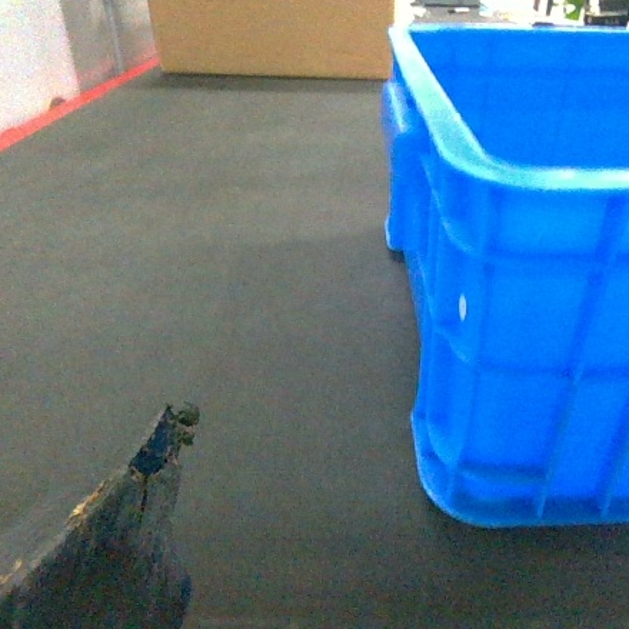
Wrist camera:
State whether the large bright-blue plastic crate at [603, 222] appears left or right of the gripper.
right
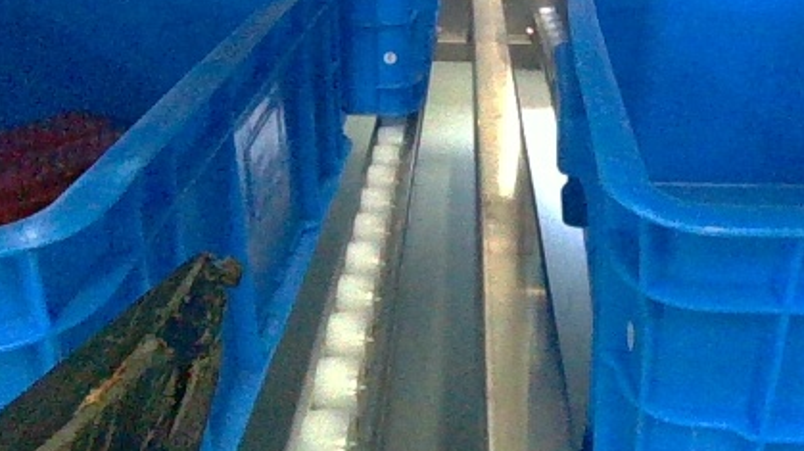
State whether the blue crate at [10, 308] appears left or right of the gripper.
left
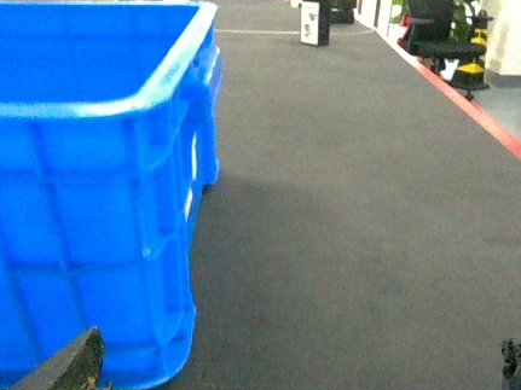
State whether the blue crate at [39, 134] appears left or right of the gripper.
left
